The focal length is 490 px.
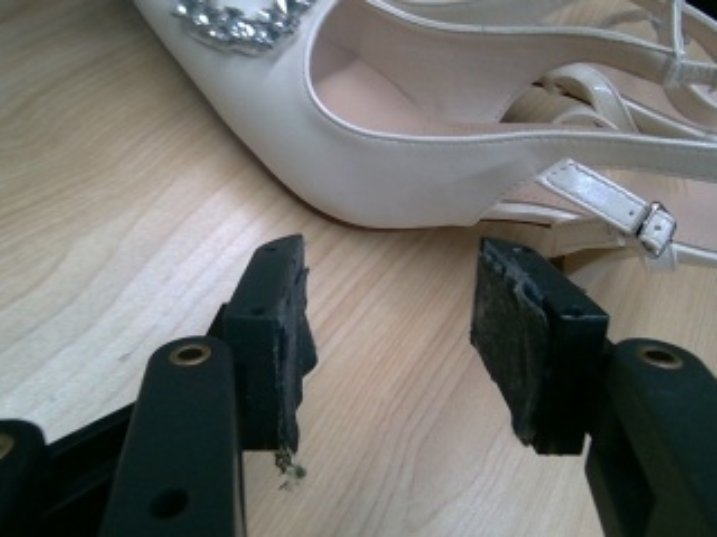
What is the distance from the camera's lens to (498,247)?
3.92 inches

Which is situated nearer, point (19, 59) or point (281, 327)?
point (281, 327)

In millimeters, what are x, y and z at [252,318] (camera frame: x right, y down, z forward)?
(-16, 8, 73)

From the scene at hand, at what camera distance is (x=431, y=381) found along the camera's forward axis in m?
0.17

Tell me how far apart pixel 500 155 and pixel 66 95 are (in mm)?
144

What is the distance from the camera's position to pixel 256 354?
0.240 ft

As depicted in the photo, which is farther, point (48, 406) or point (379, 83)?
point (379, 83)

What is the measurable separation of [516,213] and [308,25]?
0.296 ft

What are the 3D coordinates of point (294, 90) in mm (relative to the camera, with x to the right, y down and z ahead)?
(-20, -55, 148)

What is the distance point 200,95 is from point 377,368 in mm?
121

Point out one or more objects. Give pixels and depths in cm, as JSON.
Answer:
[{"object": "strap buckle", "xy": [655, 227], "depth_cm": 15.1}]

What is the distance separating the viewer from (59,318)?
13.1 cm

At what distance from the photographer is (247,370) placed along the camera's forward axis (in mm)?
73

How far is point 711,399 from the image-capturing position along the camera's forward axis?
6.3 cm

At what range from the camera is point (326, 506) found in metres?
0.14

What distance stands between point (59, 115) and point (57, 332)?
0.246ft

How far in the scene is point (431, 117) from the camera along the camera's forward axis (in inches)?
8.71

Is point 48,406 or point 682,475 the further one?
point 48,406
